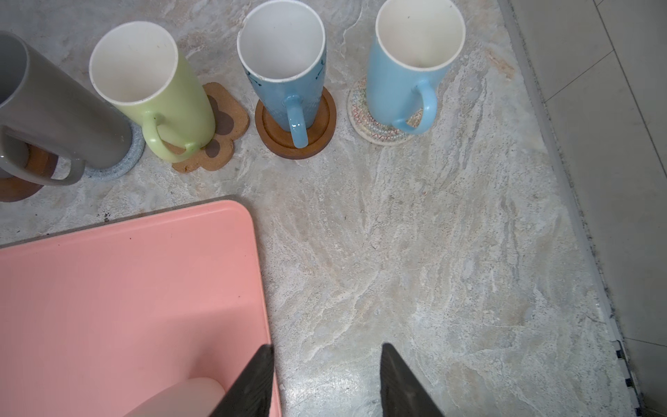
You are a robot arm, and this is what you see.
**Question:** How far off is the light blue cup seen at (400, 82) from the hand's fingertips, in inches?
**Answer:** Around 9.3 in.

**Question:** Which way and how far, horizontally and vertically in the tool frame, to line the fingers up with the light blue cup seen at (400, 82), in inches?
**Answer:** 3.1 in to the right, 4.0 in up.

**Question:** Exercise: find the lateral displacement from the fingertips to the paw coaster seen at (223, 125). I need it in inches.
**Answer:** 5.1 in to the left.

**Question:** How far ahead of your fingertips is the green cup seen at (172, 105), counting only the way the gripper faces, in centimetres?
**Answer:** Around 19.2 cm.

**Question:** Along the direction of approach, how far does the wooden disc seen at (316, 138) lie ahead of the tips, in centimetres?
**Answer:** Around 26.2 cm.

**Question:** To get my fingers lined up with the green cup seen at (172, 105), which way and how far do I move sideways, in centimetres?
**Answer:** 14.1 cm to the left.

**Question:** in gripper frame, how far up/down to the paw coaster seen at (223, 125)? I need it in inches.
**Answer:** 2.2 in up.

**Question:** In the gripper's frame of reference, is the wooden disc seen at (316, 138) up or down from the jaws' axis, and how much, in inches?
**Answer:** 1.7 in up.

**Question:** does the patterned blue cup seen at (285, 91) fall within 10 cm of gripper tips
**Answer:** No.

